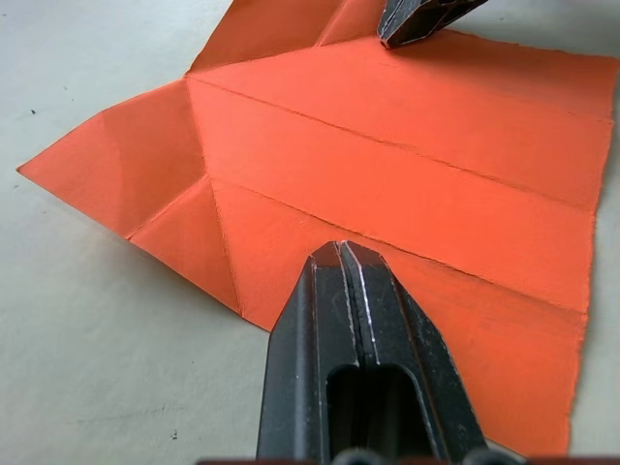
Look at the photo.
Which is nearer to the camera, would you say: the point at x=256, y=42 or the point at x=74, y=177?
The point at x=74, y=177.
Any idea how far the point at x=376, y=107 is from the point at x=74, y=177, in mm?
About 99 millimeters.
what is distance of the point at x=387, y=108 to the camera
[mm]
About 133 millimeters.
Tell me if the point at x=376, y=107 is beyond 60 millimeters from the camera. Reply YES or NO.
YES.
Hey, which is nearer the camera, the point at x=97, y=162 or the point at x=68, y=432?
The point at x=68, y=432.
